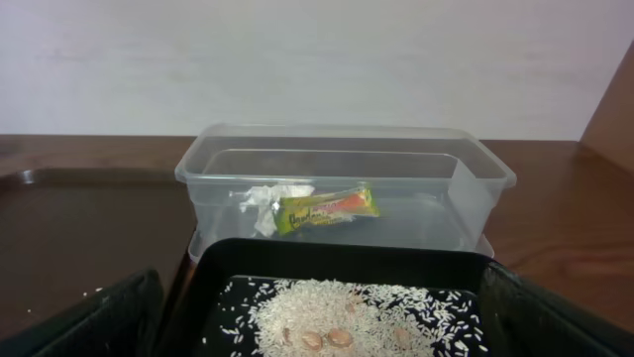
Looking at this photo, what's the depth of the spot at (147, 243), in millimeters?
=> about 352 mm
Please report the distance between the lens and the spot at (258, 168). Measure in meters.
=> about 0.406 m
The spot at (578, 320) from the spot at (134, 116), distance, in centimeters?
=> about 67.2 cm
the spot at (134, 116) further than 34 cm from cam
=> yes
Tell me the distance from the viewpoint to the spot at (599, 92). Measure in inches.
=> about 22.9 in
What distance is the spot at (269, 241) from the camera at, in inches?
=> about 11.8 in
